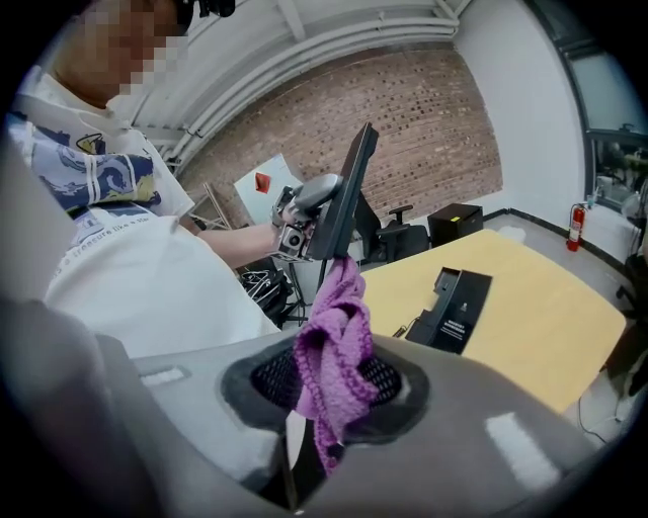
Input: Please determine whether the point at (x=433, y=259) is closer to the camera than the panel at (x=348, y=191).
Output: no
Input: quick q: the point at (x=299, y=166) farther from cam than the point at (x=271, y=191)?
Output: yes
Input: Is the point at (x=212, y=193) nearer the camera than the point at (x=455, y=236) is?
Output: no
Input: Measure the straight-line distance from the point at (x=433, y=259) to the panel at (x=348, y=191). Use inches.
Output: I get 19.1 in.
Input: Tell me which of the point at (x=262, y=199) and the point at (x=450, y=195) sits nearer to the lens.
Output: The closer one is the point at (x=262, y=199).
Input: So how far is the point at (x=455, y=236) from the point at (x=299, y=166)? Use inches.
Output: I get 66.7 in.
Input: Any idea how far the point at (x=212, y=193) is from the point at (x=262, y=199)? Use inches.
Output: My estimate is 48.6 in.
